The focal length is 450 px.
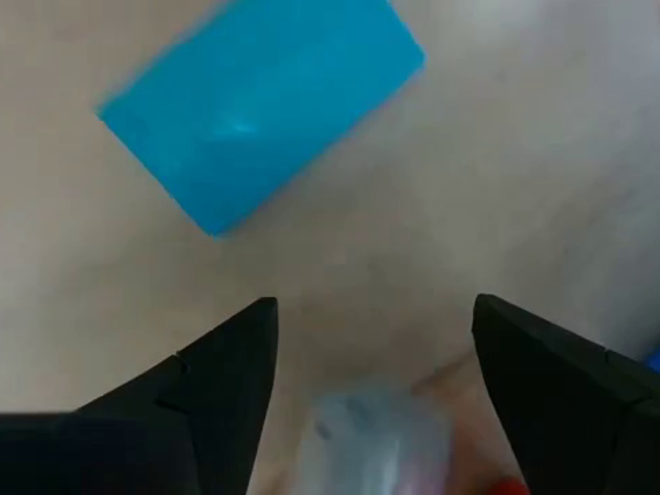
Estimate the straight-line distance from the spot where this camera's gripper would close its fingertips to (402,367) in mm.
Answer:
21

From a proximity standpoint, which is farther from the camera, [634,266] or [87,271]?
[634,266]

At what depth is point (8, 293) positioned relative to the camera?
0.105 metres

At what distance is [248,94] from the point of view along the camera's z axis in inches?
3.76

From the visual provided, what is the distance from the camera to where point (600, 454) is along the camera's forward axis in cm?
6.2

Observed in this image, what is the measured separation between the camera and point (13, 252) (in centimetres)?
10.4

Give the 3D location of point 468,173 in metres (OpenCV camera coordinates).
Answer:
(0.037, -0.020, 0.119)

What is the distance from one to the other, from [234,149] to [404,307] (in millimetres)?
60

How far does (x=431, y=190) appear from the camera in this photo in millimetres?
118

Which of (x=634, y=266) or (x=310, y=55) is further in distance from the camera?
(x=634, y=266)

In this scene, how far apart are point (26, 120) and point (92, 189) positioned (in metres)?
0.020

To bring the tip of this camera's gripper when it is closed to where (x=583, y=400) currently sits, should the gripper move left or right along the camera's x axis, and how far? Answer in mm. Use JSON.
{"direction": "right", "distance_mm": 24}

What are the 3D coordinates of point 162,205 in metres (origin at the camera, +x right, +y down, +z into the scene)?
(-0.040, -0.010, 0.108)

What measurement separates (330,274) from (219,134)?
0.044 meters

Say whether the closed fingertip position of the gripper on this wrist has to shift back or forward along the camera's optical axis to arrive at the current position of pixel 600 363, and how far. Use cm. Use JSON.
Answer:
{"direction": "back", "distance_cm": 4.0}

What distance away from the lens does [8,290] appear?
105 mm

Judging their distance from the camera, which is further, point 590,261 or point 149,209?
point 590,261

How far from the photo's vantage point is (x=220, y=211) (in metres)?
0.098

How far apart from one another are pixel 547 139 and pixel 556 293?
0.144ft

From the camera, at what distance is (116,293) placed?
108mm

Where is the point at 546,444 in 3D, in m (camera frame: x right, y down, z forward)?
(0.037, 0.034, 0.075)

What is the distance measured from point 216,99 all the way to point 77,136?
0.036m

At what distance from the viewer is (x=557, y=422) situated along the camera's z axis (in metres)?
0.072

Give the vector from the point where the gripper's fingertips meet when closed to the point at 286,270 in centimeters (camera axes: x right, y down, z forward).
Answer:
(-2.5, -1.2, 0.5)
